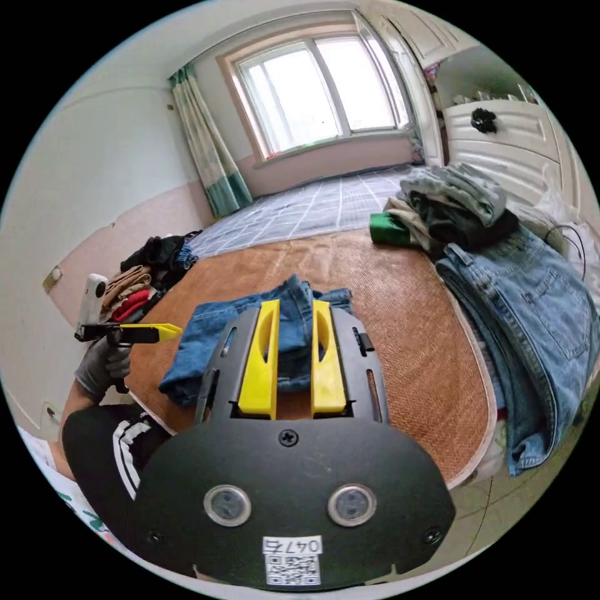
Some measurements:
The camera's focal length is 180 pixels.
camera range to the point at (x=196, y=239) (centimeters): 153.8
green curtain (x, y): (x=205, y=162)
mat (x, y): (x=399, y=325)
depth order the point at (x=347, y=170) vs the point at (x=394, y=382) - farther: point at (x=347, y=170)
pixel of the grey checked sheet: (x=312, y=209)
